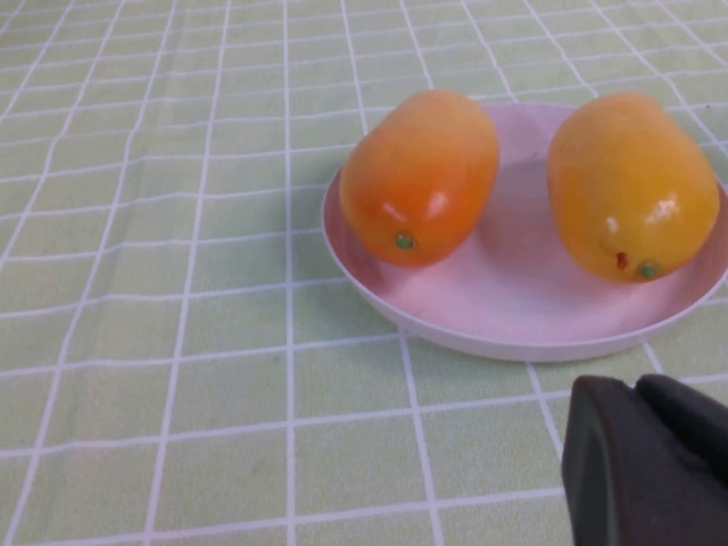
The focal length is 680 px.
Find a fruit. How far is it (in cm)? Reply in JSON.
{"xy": [418, 176], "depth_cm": 28.6}
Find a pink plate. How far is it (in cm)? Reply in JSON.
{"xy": [509, 298], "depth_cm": 30.3}
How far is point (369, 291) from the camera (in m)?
0.287
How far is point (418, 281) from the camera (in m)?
0.314
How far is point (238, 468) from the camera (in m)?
0.252
